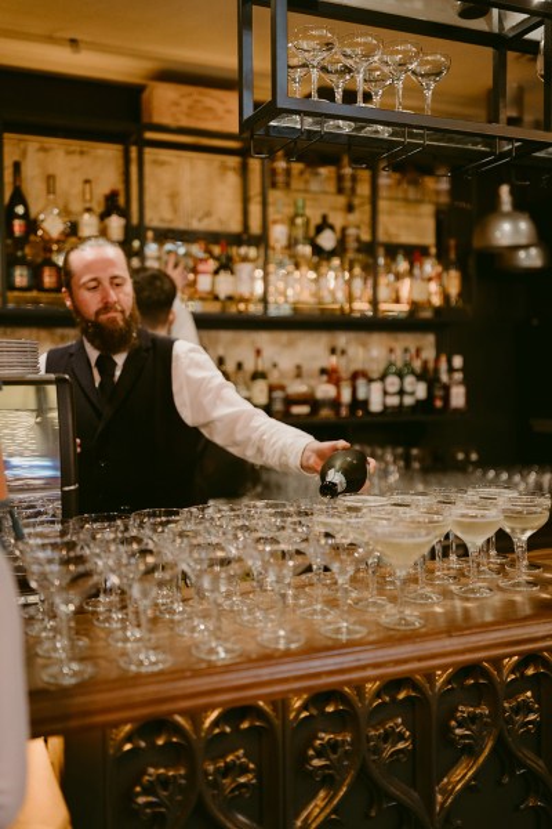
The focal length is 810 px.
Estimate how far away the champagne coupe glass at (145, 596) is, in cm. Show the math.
Edges: (136, 535), (137, 672)
True size ≈ 25.0 cm
Size in pixels = √((137 − 136)² + (672 − 535)²) = 137 px
Distance from the camera = focal length × true size ÷ size in pixels = 810 × 25.0 ÷ 137 = 147.8 cm
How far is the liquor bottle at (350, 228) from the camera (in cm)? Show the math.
Edges: (350, 199), (350, 264)
True size ≈ 38.9 cm
Size in pixels = 264 − 199 = 65 px
Distance from the camera = focal length × true size ÷ size in pixels = 810 × 38.9 ÷ 65 = 484.8 cm
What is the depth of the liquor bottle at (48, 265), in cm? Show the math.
Edges: (49, 245), (49, 292)
True size ≈ 23.6 cm
Size in pixels = 292 − 245 = 47 px
Distance from the camera = focal length × true size ÷ size in pixels = 810 × 23.6 ÷ 47 = 406.7 cm
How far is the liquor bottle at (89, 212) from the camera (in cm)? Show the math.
Edges: (87, 178), (87, 238)
True size ≈ 30.6 cm
Size in pixels = 238 − 178 = 60 px
Distance from the camera = focal length × true size ÷ size in pixels = 810 × 30.6 ÷ 60 = 413.1 cm
